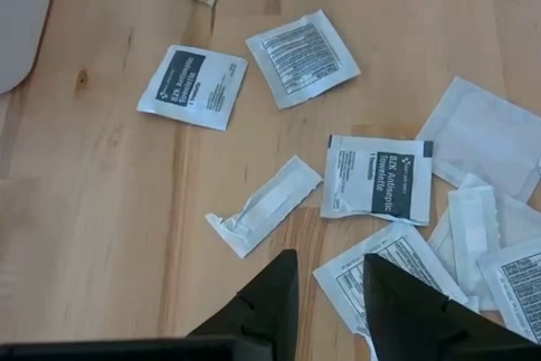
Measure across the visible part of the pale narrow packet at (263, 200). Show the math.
True size ≈ 6.1 cm
Endpoints: (222, 239), (304, 162)
Size in pixels = √((304 - 222)² + (239 - 162)²) = 112 px
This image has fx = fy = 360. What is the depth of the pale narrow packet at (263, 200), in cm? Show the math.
Depth = focal length × true size / size in pixels = 360 × 6.1 / 112 = 19.6 cm
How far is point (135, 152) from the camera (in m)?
0.213
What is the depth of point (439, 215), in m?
0.187
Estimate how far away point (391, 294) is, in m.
0.080
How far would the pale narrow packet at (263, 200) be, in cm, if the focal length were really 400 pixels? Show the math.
Depth = focal length × true size / size in pixels = 400 × 6.1 / 112 = 21.8 cm
